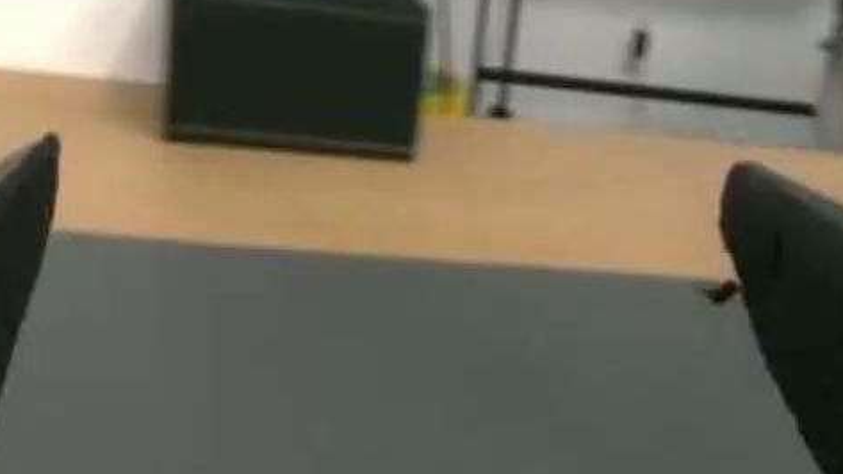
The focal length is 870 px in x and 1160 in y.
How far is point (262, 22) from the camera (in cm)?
65.3
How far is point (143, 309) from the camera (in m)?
0.47
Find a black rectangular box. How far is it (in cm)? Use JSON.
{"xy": [287, 52], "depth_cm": 66.2}
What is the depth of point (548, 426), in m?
0.43
